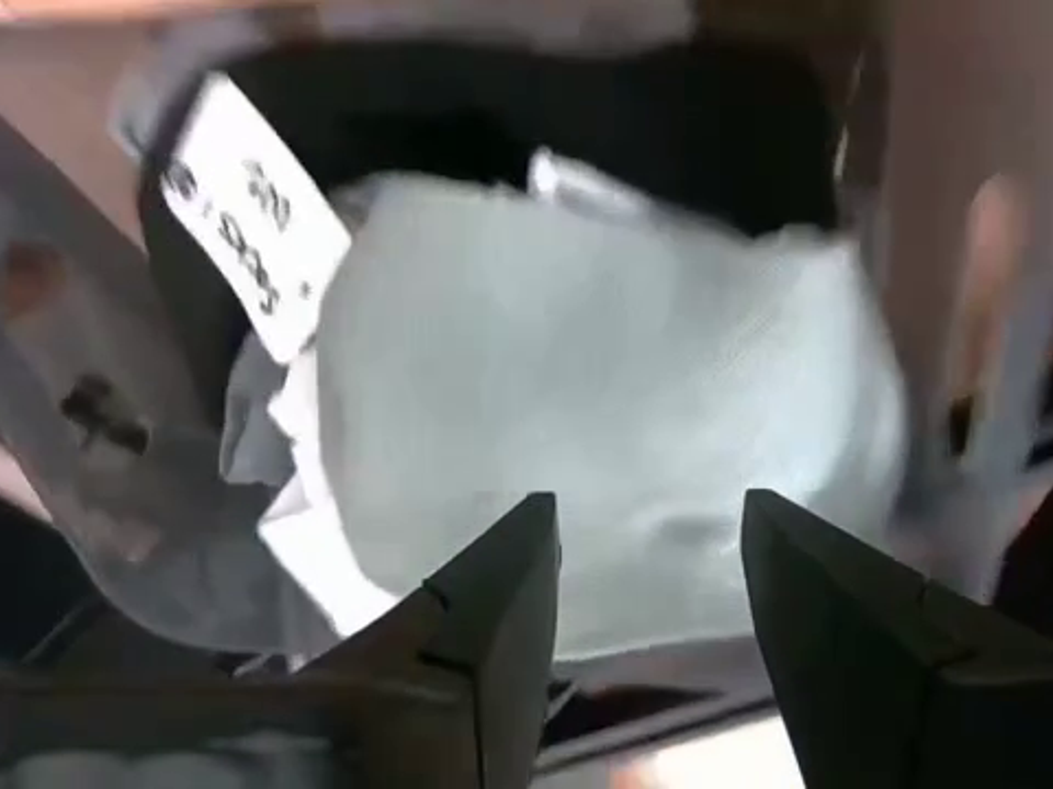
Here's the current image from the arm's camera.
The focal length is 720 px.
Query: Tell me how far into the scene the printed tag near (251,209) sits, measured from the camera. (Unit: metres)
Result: 0.140 m
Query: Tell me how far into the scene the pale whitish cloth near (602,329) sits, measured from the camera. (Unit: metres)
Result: 0.127 m
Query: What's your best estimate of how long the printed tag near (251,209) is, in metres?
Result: 0.043 m
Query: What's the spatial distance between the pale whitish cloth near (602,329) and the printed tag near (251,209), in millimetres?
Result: 75 mm
